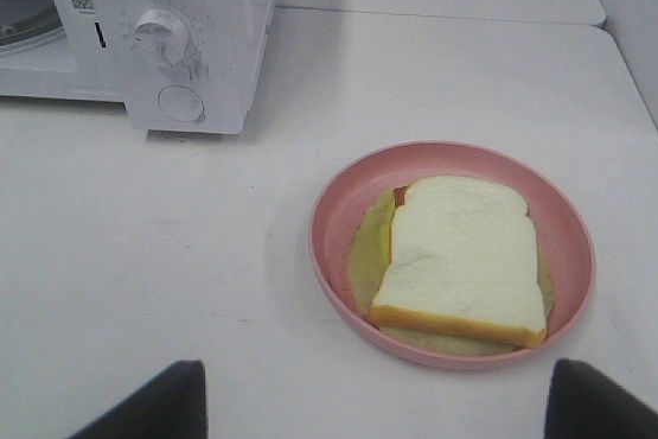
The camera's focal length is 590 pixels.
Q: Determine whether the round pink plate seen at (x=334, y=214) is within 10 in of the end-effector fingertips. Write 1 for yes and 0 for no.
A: 0
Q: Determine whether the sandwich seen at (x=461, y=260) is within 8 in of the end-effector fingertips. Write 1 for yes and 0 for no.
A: 0
